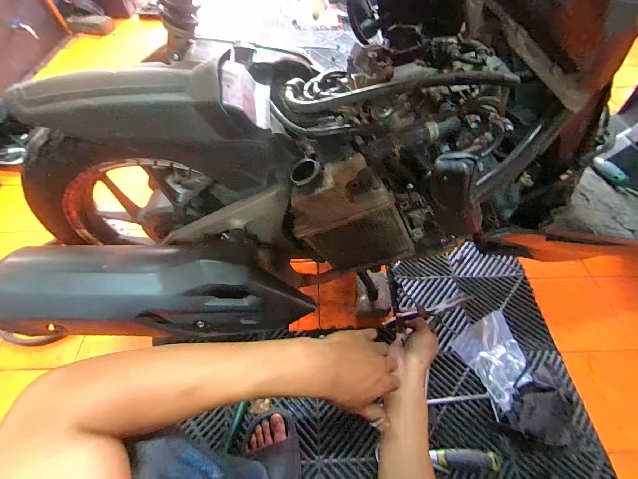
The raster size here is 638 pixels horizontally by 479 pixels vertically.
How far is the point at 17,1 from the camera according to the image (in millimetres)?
1372

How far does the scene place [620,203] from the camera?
494mm

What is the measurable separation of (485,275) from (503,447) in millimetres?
427

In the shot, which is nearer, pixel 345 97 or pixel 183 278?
pixel 345 97

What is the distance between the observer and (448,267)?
83.0 cm

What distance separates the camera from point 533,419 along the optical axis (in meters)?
0.60

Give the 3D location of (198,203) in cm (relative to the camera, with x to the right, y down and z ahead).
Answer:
(-24.3, -7.2, 55.7)

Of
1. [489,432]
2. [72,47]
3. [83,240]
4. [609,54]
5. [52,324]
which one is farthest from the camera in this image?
[72,47]

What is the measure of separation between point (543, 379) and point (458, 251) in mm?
364

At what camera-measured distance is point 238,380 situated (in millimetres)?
263

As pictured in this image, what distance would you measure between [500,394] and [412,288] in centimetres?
30.1

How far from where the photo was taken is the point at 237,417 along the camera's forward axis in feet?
1.98

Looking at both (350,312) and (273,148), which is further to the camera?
(350,312)

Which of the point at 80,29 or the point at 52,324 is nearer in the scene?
the point at 52,324

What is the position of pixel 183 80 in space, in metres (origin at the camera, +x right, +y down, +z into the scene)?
(-0.168, -0.197, 0.343)

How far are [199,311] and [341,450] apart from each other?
1.450ft

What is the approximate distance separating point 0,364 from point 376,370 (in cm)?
93.9

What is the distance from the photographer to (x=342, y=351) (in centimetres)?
30.7

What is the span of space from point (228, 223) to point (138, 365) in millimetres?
258

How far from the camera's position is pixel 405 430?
0.40m

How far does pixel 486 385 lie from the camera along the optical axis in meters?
0.64

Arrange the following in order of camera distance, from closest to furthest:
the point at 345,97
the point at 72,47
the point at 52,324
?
the point at 345,97 → the point at 52,324 → the point at 72,47

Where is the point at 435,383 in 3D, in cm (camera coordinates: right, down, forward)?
(27.9, 34.5, 66.0)
